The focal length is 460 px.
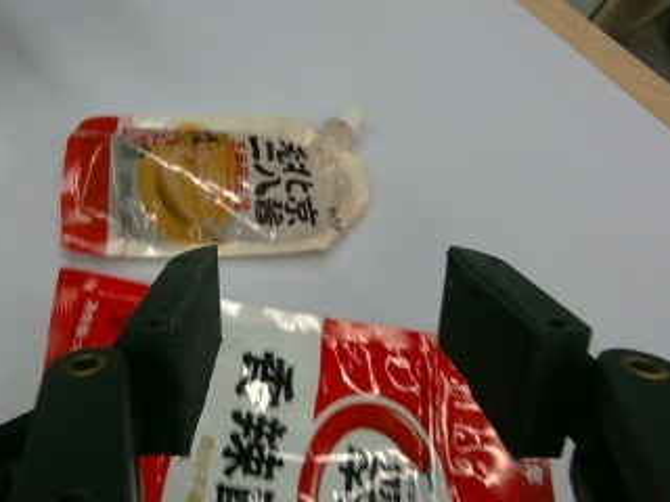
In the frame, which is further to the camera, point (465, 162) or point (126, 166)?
point (465, 162)

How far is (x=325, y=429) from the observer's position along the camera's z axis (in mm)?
200

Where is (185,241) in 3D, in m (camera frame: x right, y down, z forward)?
(-0.075, -0.005, 0.222)

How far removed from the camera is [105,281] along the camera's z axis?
0.648ft

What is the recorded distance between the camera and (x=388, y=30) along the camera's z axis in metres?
0.349

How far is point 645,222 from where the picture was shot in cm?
31.0

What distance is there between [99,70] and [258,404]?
0.227m

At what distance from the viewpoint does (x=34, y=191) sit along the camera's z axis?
0.224 metres

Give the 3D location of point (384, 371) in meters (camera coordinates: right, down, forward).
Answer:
(0.023, 0.057, 0.219)

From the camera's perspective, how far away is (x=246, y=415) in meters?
0.192

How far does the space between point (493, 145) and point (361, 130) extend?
9.1 cm

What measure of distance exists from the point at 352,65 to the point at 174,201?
0.172 meters

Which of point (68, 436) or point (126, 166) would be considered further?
point (126, 166)

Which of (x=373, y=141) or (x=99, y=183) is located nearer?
(x=99, y=183)

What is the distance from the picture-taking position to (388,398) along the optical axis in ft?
0.699

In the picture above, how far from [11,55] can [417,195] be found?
264 millimetres

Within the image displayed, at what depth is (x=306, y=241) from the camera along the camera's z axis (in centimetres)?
23.9

